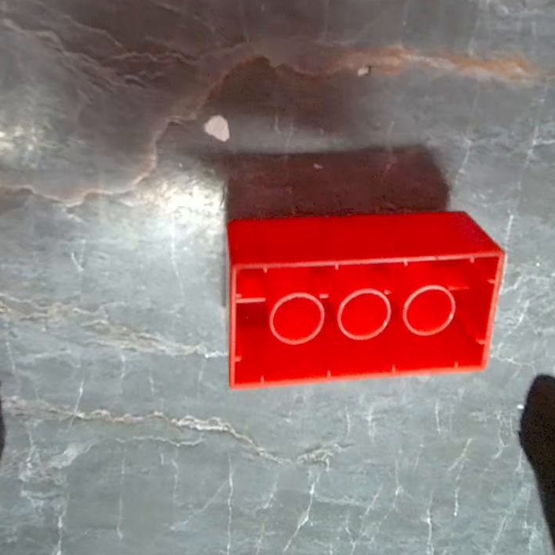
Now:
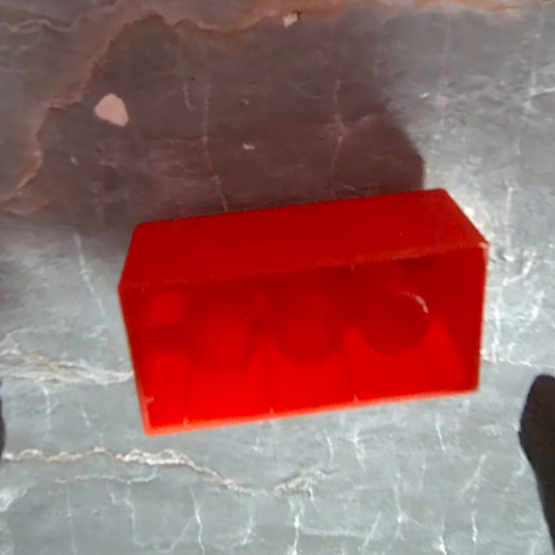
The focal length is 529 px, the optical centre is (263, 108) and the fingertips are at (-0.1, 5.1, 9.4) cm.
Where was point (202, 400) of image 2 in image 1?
[276, 363]
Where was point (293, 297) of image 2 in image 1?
[353, 285]
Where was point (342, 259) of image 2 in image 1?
[399, 257]
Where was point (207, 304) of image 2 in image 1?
[287, 286]
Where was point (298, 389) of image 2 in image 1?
[351, 360]
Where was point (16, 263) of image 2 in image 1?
[120, 246]
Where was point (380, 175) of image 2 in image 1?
[415, 197]
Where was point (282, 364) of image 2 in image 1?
[341, 339]
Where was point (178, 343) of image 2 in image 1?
[262, 315]
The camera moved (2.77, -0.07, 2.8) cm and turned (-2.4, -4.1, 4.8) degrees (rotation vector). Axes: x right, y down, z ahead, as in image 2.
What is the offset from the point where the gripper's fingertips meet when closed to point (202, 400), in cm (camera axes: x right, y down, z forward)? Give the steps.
In image 1: (276, 363)
Lens distortion: small
With the camera's turn undone = (276, 363) rotated by (2.4, 4.1, -4.8) degrees = (334, 334)
Disparity in x = 334 − 202 = 132 px
Pixels from centre = 334 − 263 = 71 px
Depth = (focal length × move right − pixels from centre × move ahead) ÷ disparity = (529 × 2.77 − 71 × 2.8) ÷ 132 = (1465.33 − 198.8) ÷ 132 = 1266.53 ÷ 132 = 9.6 cm
Right of the camera ≈ -1.1 cm
Down from the camera ≈ 5.0 cm
Offset = (right, down, depth) − fingertips = (-1.1, 5.0, 9.6) − (-0.1, 5.1, 9.4) = (-1.0, -0.1, 0.2) cm
Between the fingers? yes
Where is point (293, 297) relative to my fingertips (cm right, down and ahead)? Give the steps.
In image 1: (353, 285)
Lens distortion: small
With the camera's turn undone = (353, 285) rotated by (2.4, 4.1, -4.8) degrees = (405, 254)
Disparity in x = 405 − 293 = 112 px
Pixels from centre = 405 − 263 = 142 px
Depth = (focal length × move right − pixels from centre × move ahead) ÷ disparity = (529 × 2.77 − 142 × 2.8) ÷ 112 = (1465.33 − 397.6) ÷ 112 = 1067.73 ÷ 112 = 9.5 cm
Right of the camera ≈ 0.5 cm
Down from the camera ≈ 3.2 cm
Offset = (right, down, depth) − fingertips = (0.5, 3.2, 9.5) − (-0.1, 5.1, 9.4) = (0.6, -1.9, 0.1) cm
Between the fingers? maybe
